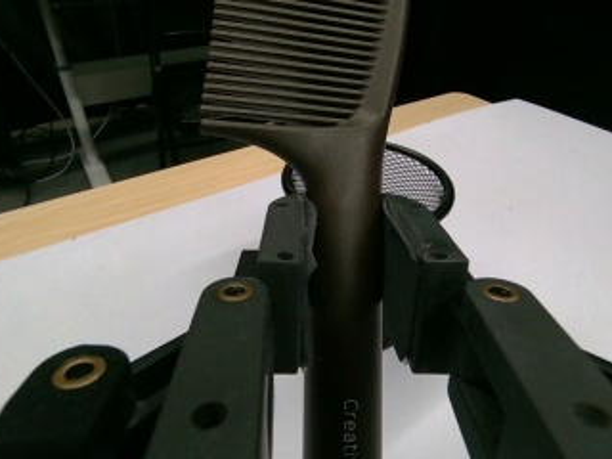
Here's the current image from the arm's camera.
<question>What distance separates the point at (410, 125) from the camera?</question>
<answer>Close to 54.2 centimeters.</answer>
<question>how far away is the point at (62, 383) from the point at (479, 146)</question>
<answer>Close to 48.6 centimeters.</answer>
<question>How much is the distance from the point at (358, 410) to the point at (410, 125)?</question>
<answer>Straight line: 49.6 centimeters.</answer>
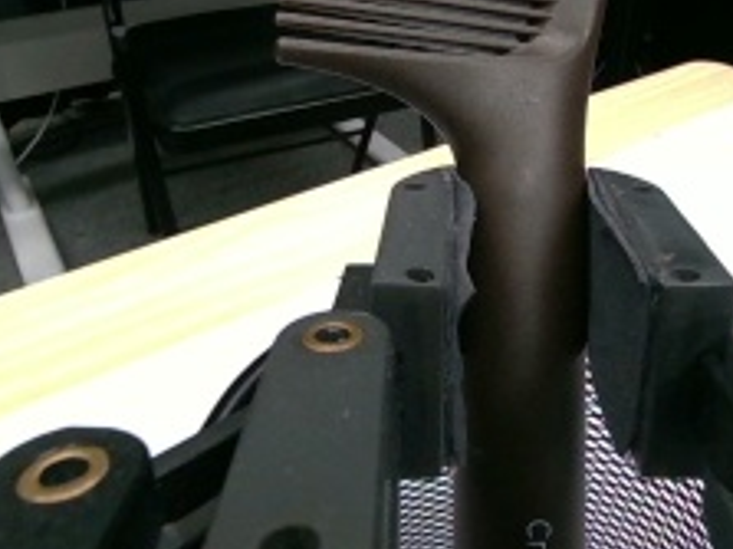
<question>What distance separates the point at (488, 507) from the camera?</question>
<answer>Close to 10.2 centimeters.</answer>
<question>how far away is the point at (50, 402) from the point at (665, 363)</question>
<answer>Close to 21.8 centimeters.</answer>
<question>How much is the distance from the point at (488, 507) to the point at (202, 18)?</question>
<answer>Straight line: 123.9 centimeters.</answer>
